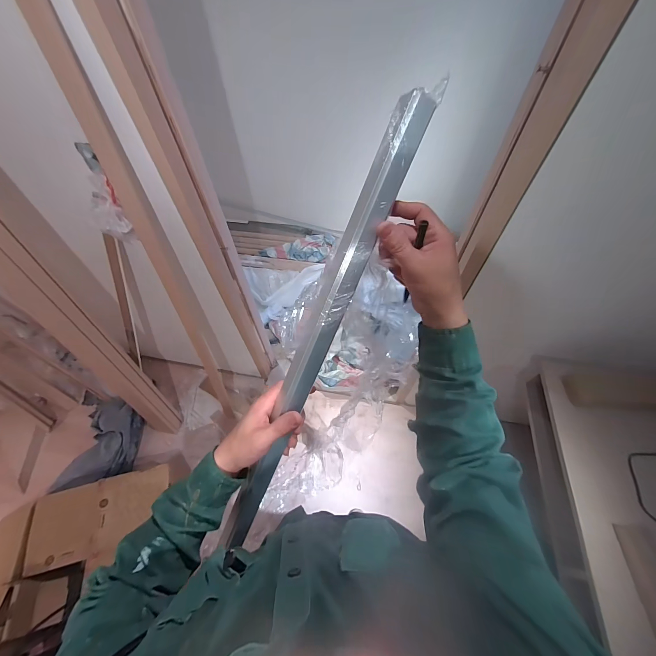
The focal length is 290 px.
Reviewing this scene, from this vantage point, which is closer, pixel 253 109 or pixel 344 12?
pixel 344 12

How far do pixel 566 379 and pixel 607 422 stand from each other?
0.130 meters

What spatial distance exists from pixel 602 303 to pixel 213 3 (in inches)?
77.26

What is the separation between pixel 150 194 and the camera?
720 millimetres

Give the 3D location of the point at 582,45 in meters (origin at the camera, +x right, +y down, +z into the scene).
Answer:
(0.341, -0.380, 0.387)

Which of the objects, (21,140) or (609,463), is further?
(21,140)

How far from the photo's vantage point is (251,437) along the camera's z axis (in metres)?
0.360

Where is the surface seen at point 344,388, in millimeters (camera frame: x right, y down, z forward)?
(85, 315, 1494)

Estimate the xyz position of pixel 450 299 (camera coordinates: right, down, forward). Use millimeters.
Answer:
(134, -31, 318)

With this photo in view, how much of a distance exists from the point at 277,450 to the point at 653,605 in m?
0.781

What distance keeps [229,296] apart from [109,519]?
889 mm

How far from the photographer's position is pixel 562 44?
42.5 cm

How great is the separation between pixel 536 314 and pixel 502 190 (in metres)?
0.768

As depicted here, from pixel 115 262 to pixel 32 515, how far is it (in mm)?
947

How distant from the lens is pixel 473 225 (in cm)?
69.6

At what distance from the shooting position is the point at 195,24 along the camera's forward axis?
4.257 feet

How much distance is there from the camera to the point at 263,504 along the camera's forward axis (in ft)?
4.045

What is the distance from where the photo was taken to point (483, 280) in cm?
135.5

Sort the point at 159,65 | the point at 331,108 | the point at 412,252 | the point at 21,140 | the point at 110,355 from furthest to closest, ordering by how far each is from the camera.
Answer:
the point at 331,108, the point at 110,355, the point at 21,140, the point at 159,65, the point at 412,252

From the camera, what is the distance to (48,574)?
92.6 cm

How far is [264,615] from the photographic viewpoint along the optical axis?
23.0cm

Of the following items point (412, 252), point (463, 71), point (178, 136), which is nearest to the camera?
point (412, 252)
